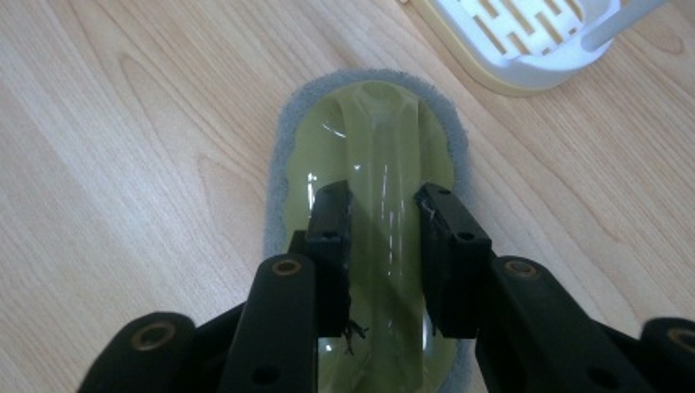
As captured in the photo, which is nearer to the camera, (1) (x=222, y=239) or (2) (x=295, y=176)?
(2) (x=295, y=176)

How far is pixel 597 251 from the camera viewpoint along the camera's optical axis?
6.53 inches

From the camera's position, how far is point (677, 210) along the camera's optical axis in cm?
17.1

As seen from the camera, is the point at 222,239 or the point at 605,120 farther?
the point at 605,120

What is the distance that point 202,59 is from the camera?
160 millimetres

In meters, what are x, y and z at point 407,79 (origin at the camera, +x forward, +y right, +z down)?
(0.167, 0.028, -0.055)

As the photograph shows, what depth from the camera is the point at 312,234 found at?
0.254 ft

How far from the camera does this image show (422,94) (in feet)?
0.548

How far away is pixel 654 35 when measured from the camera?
181 millimetres

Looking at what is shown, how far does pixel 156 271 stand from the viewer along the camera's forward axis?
148mm

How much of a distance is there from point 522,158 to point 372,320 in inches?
4.67

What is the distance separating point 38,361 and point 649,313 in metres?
0.265

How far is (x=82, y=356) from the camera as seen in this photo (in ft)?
0.467

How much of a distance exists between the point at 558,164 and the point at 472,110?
0.048m

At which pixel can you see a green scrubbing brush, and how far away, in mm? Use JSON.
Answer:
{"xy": [369, 140], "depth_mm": 98}

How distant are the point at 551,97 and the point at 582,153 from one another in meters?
0.031

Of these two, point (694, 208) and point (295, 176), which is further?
point (694, 208)

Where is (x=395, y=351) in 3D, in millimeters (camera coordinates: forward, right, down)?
(91, 13, 40)
